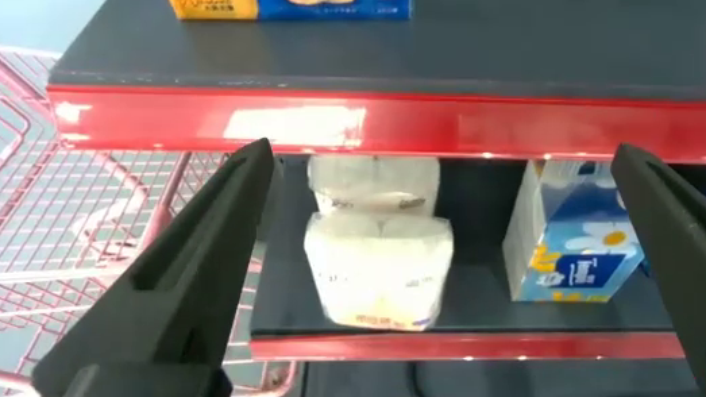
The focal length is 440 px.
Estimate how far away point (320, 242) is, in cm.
51.9
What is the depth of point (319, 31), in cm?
29.1
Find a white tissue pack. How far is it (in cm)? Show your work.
Location: (378, 254)
Opposite edges: (310, 267), (445, 274)
Span in the image = sqrt((445 - 310)^2 + (274 - 267)^2) = 135 px
Actual span ≈ 16.4 cm
Distance = focal length * actual span / span in the image = 440 * 16.4 / 135 = 53.5 cm
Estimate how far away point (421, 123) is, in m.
0.268
